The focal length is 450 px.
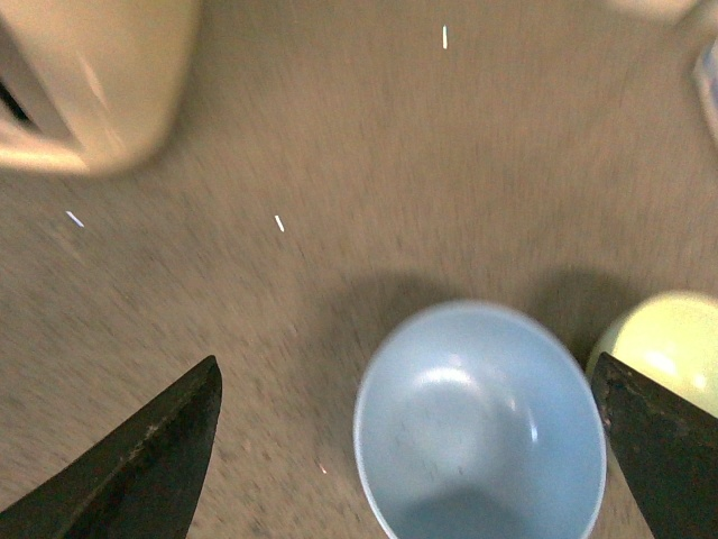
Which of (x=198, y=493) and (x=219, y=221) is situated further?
(x=219, y=221)

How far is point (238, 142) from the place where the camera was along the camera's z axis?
31.1 centimetres

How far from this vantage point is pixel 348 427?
0.854ft

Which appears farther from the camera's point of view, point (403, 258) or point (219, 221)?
point (403, 258)

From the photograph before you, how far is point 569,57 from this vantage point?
0.431m

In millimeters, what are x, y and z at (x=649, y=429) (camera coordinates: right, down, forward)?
(54, 28, 82)

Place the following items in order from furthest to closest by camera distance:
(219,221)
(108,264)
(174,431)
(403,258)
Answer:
(403,258) > (219,221) > (108,264) > (174,431)

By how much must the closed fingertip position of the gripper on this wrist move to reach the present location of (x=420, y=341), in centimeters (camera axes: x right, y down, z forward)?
(2.4, 1.4, 14.1)

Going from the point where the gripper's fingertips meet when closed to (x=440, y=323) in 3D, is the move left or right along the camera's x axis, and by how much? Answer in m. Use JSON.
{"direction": "right", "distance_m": 0.034}

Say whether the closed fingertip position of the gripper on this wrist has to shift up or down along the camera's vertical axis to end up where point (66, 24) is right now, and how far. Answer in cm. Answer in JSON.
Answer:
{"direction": "up", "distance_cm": 11.8}

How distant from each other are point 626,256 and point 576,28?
254 mm

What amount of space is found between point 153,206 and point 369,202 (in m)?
0.142

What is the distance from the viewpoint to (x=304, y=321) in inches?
10.85

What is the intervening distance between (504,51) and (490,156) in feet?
0.416

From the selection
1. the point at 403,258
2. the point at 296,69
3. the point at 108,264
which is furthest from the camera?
the point at 296,69

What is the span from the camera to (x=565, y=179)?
37.0 cm

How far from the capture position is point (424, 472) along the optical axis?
0.253 m

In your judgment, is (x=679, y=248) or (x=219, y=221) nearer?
(x=219, y=221)

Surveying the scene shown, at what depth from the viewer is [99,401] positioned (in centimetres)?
23.5

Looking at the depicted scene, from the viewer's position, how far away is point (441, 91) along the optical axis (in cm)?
37.5

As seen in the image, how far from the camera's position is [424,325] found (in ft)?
0.762

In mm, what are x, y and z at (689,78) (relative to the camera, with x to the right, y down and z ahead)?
(344, -206, 462)

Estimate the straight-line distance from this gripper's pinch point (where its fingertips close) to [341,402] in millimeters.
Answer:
172

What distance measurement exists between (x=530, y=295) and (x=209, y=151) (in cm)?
24.5

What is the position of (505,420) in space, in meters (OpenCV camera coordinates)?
(0.089, 0.087, 0.270)

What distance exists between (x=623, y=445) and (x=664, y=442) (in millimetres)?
11
